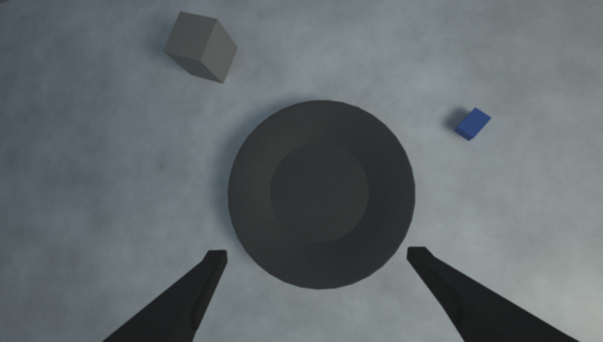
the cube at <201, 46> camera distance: 10.3 inches
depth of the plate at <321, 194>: 10.1 inches
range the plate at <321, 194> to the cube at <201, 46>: 7.5 inches
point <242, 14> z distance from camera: 12.4 inches
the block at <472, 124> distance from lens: 9.1 inches
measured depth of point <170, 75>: 12.7 inches
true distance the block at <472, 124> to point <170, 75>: 13.3 inches
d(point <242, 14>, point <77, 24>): 10.1 inches
